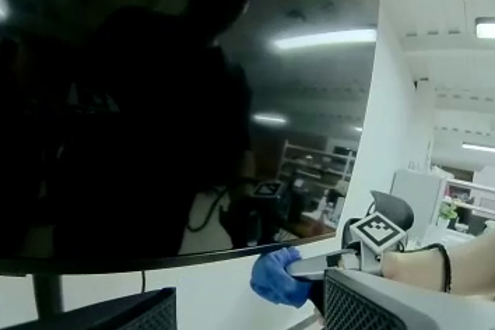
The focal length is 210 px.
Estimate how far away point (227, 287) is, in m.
0.83
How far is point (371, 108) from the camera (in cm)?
142.2
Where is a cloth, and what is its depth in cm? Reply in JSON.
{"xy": [281, 276], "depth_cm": 27.9}
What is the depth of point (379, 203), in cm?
81.4
